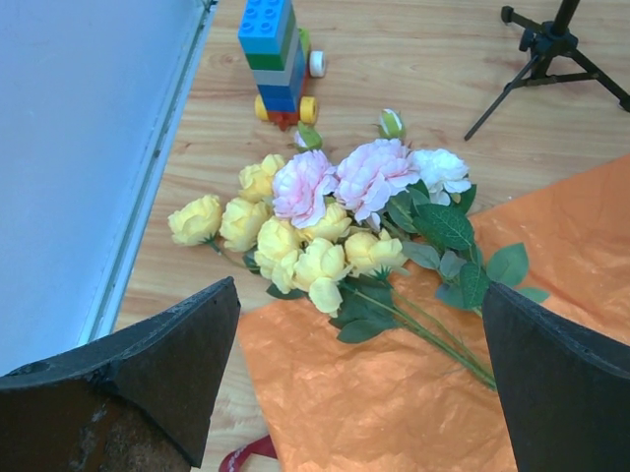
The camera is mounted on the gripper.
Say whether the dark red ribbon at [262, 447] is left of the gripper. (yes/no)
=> Yes
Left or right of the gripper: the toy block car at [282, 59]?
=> left
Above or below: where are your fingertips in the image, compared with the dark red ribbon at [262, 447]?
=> Above
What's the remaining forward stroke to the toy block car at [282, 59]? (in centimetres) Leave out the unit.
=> 27.9
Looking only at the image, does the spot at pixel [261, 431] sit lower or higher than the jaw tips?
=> Lower
